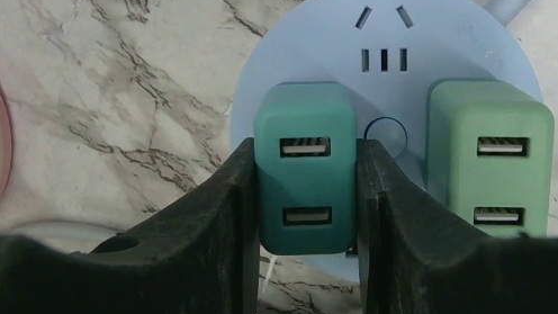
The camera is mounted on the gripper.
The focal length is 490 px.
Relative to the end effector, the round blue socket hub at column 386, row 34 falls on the right.
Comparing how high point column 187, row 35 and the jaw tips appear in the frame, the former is higher.
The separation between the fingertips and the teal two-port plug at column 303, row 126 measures 3.0 cm.
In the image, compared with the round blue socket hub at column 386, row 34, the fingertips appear lower.
